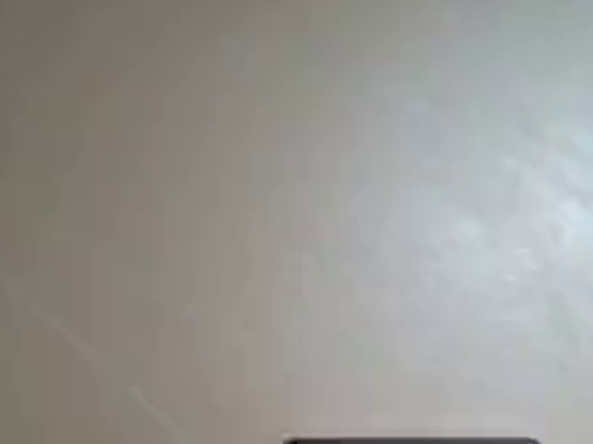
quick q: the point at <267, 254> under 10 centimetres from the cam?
nope
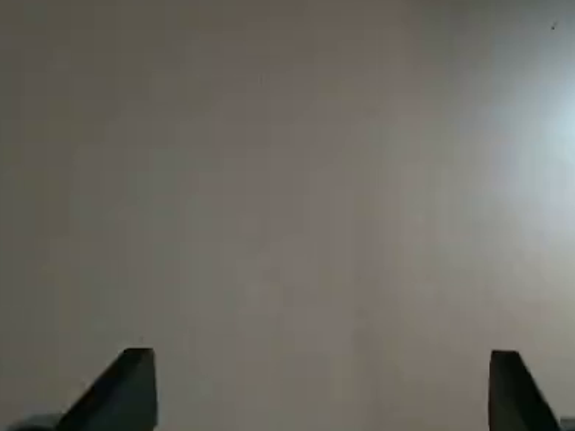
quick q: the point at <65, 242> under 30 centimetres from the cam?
nope
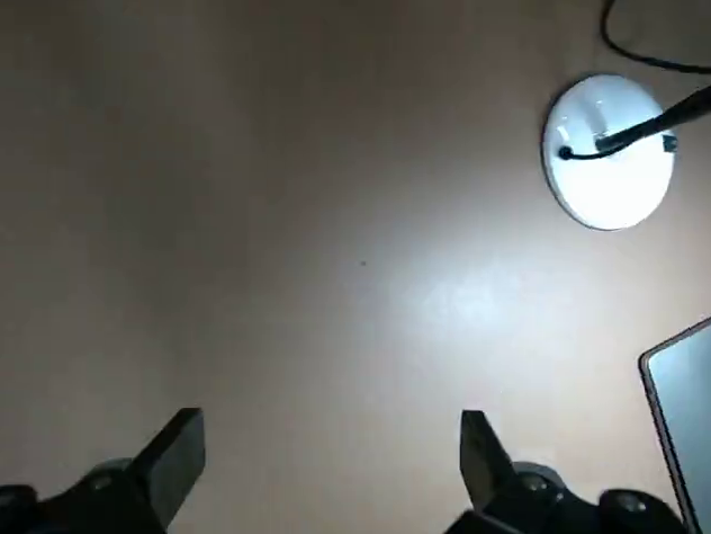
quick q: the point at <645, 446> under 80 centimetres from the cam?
yep
